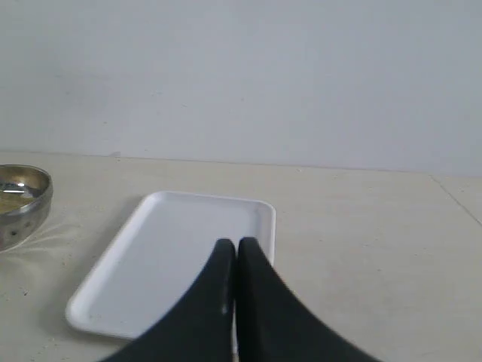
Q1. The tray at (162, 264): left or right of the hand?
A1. The tray at (162, 264)? left.

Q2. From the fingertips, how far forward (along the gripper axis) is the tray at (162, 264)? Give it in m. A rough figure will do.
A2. 0.27 meters more.

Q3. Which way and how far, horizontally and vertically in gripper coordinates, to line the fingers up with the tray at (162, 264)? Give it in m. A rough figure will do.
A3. The gripper should go 0.09 meters left and 0.19 meters down.

